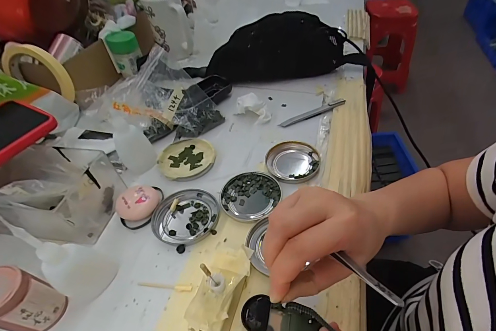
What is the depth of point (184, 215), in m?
0.335
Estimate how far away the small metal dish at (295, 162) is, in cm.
39.8
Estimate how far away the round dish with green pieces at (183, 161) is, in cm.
39.9
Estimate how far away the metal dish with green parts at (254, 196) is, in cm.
35.8
